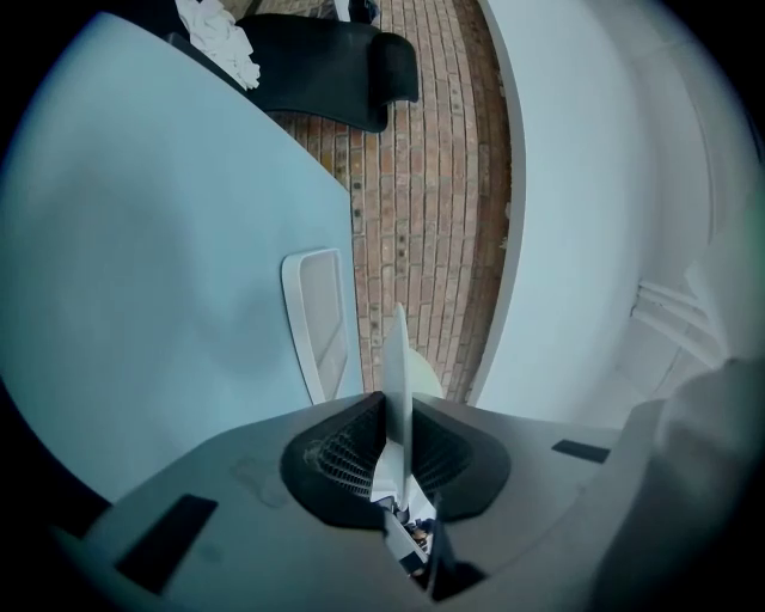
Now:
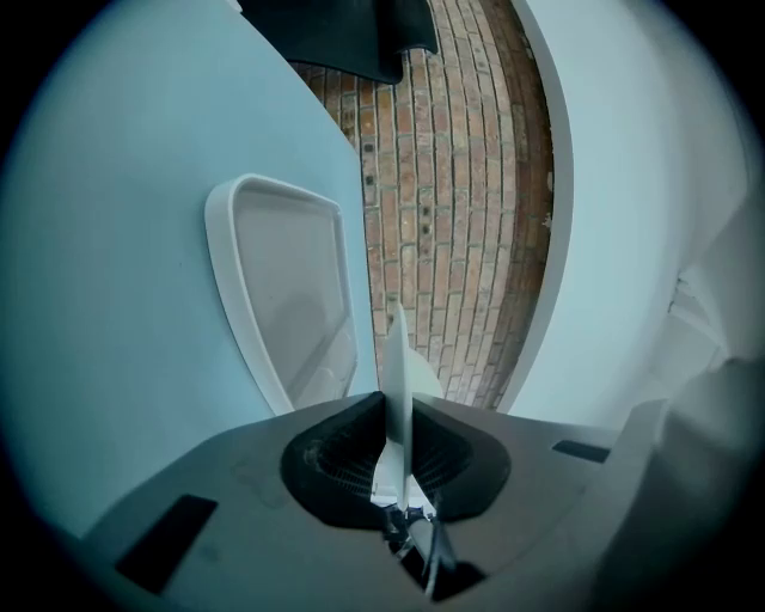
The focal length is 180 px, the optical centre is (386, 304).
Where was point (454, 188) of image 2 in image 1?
[425, 220]
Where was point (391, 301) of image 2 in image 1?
[373, 310]
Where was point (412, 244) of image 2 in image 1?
[391, 265]
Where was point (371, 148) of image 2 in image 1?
[359, 186]
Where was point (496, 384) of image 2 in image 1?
[465, 380]
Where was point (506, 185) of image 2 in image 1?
[468, 216]
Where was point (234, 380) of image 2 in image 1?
[292, 358]
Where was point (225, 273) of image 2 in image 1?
[294, 306]
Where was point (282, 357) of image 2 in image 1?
[313, 347]
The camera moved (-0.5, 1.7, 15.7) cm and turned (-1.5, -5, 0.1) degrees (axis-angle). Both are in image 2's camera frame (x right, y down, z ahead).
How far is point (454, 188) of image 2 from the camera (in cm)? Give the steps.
Same point in image 1: (425, 220)
Lens distortion: too large to triangulate
Estimated depth ≈ 51.2 cm
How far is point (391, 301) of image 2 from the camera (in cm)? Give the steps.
Same point in image 1: (373, 310)
Lens distortion: small
With the camera's turn undone = (373, 310) rotated by (1.5, 5, -0.1) degrees = (389, 305)
Disparity in y = 305 - 301 = 4 px, too small to triangulate
Estimated depth ≈ 68.3 cm
